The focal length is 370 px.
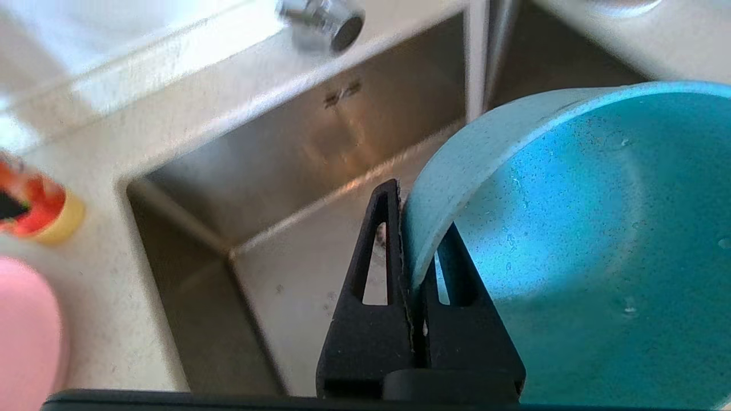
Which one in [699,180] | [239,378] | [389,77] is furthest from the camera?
[389,77]

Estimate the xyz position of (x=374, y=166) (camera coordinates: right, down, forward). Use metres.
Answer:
(0.015, -0.071, 0.556)

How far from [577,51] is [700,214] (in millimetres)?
358

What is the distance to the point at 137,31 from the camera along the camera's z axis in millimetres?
355

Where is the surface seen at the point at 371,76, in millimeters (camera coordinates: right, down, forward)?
(9, -159, 421)

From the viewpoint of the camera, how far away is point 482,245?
0.155 metres

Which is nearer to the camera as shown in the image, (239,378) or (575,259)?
(575,259)

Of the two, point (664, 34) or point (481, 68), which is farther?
point (481, 68)

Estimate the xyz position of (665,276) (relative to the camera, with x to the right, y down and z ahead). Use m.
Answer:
(0.112, 0.023, 0.135)

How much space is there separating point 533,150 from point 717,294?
0.076 metres

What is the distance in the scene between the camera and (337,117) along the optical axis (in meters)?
0.442

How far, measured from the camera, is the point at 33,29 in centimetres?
31.6

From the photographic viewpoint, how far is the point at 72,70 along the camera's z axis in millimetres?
351

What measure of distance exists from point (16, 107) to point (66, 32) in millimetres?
89

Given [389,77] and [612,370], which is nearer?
[612,370]

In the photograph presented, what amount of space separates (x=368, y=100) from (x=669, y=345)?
38.5cm

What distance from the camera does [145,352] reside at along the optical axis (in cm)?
26.9

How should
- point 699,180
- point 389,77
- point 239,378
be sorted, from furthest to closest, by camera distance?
point 389,77
point 239,378
point 699,180

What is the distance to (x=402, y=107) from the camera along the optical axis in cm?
49.2

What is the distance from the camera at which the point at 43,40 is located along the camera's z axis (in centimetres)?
32.5

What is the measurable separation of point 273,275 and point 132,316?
241mm

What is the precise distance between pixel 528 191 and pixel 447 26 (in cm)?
35.1

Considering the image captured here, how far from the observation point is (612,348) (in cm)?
13.7
